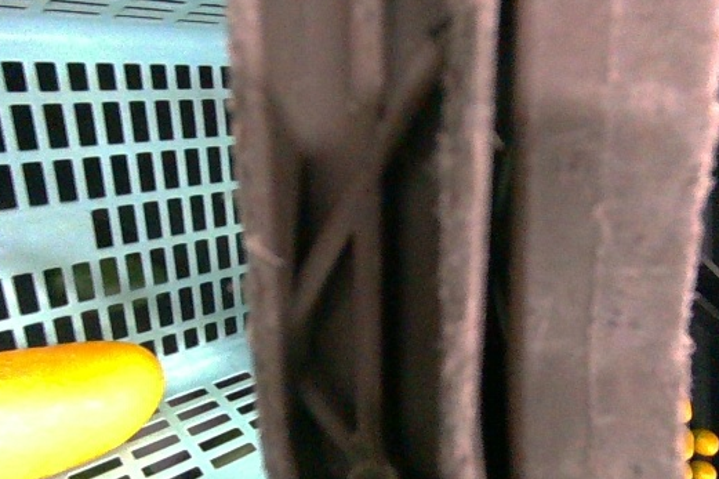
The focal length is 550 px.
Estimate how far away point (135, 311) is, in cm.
29.7
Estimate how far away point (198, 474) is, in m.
0.263
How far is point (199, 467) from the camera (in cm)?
26.6
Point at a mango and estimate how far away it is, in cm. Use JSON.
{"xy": [39, 414], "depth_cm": 23.1}
